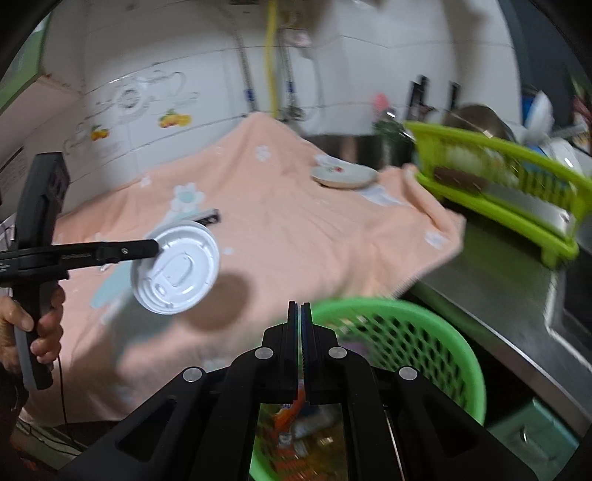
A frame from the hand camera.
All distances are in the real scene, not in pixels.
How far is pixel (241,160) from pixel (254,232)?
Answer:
29.9 cm.
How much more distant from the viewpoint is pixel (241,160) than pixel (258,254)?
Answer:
24.5 cm.
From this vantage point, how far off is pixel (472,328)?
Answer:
19.8 cm.
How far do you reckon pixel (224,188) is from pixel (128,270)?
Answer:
34.2 cm.
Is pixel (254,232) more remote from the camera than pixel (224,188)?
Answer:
No.
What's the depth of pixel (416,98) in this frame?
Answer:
56.1 cm.
